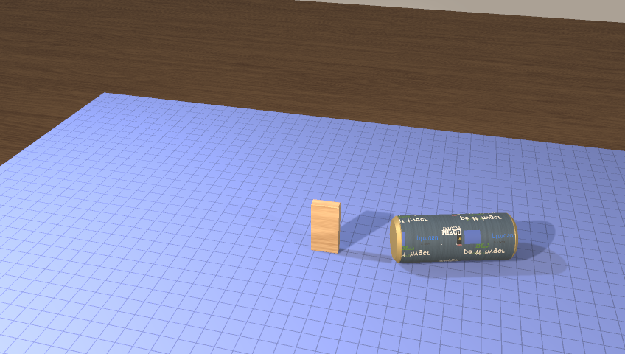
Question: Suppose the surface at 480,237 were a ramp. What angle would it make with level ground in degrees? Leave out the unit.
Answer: 54

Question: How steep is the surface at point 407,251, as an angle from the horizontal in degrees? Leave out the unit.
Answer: 82

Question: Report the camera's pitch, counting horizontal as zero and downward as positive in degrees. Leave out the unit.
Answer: 32

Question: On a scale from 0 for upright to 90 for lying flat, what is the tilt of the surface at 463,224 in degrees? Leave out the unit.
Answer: 70

